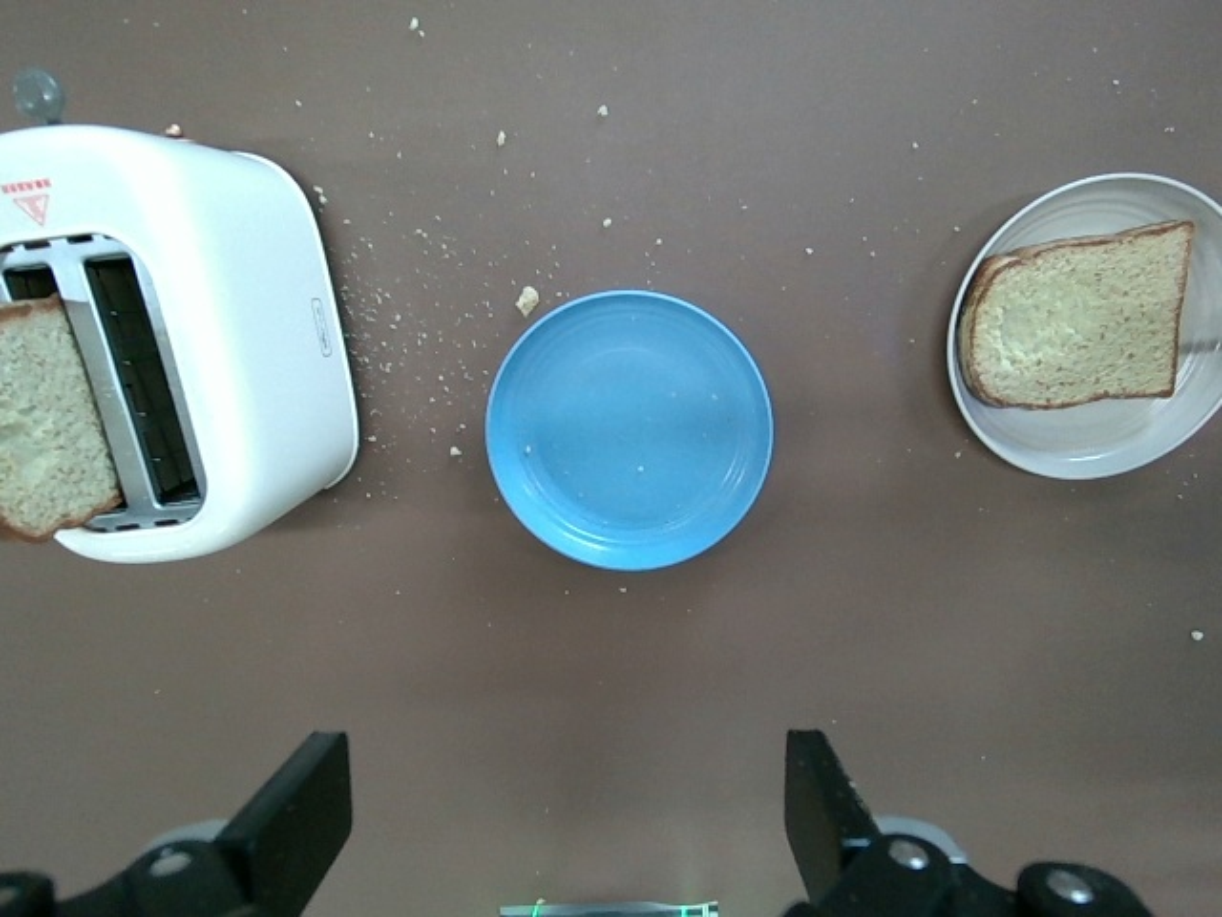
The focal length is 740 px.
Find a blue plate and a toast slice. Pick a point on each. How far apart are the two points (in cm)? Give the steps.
Blue plate: pixel (631, 411), depth: about 52.5 cm
Toast slice: pixel (1072, 319), depth: about 48.0 cm
Offset across the image: about 29.3 cm
Depth offset = 52.5 - 48.0 = 4.5 cm
Distance = sqrt(offset across the image^2 + depth offset^2) = sqrt(29.3^2 + 4.5^2) = 29.6 cm
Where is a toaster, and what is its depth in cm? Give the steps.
Position in the image: (176, 247)
Edges: (129, 130), (225, 547)
Size in pixels = sqrt((225 - 129)^2 + (547 - 130)^2) = 428 px
Actual size: about 21.1 cm
Distance = focal length * actual size / size in pixels = 740 * 21.1 / 428 = 36.5 cm
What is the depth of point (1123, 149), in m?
0.470
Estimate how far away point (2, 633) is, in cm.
60.0
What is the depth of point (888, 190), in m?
0.483
